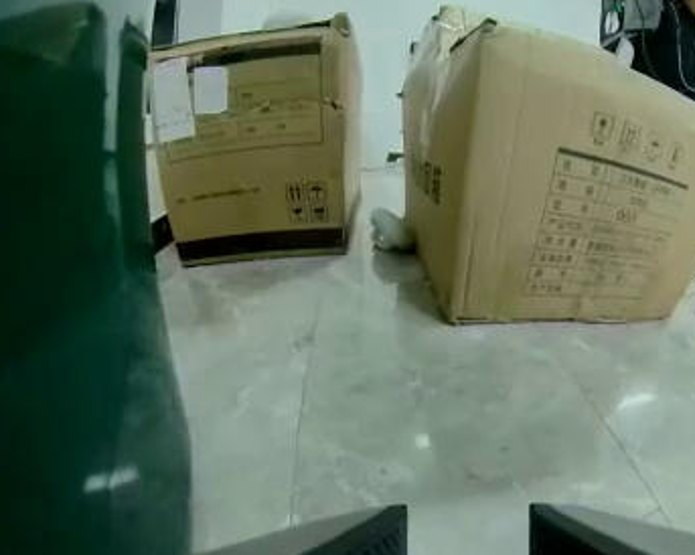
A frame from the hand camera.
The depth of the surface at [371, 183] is 179 cm.
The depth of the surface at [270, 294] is 65 cm.
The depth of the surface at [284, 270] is 75 cm.
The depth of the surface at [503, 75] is 32 cm.
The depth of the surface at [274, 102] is 66 cm.
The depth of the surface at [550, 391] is 33 cm.
